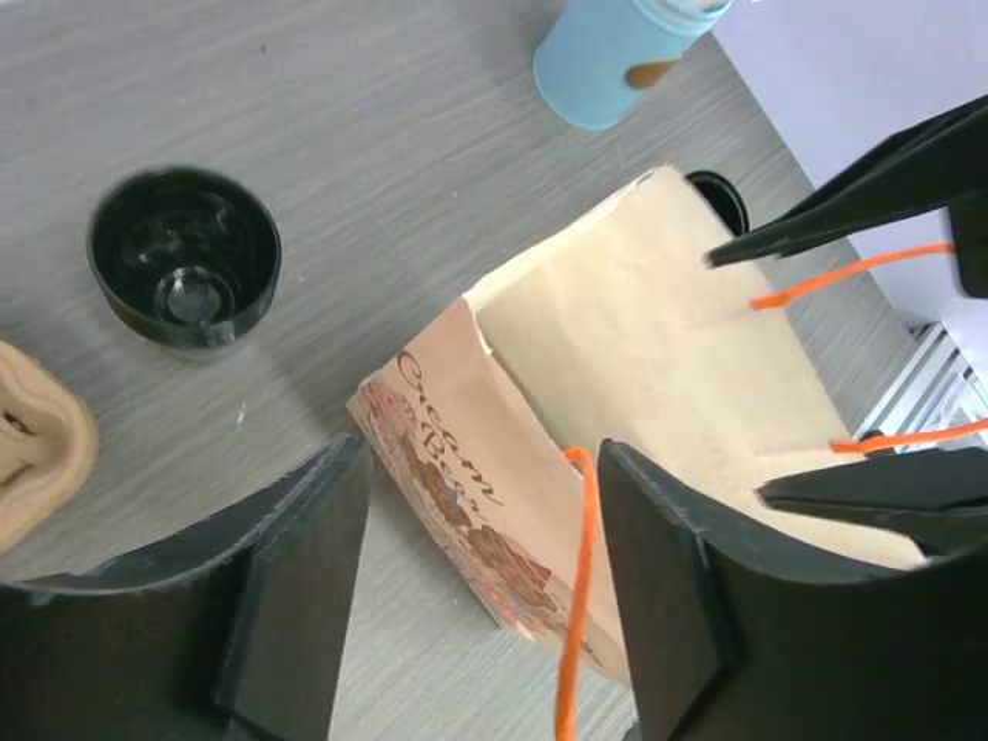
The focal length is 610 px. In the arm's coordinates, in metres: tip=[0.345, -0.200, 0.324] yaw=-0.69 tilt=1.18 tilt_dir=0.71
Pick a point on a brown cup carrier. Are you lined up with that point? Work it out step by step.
Brown cup carrier: pixel (50, 439)
Going straight down, the gripper lands at: (322, 509)
Error right in the image ~ -0.159 m
Error up in the image ~ 0.034 m
Image right, in the arm's axes = (cos(yaw), sin(yaw)) = (cos(-0.69), sin(-0.69)) = (0.771, -0.637)
Image up, in the arm's axes = (-sin(yaw), cos(yaw)) = (0.637, 0.771)
Move = error right * image right + error up * image up = -0.159 * (0.771, -0.637) + 0.034 * (0.637, 0.771) = (-0.101, 0.127) m
Target = tip + move = (0.345, -0.200) + (-0.101, 0.127) = (0.244, -0.073) m
Distance to move = sqrt((-0.101)**2 + 0.127**2) = 0.162 m
Lined up (within 0.02 m)? 0.162 >= 0.02, so no
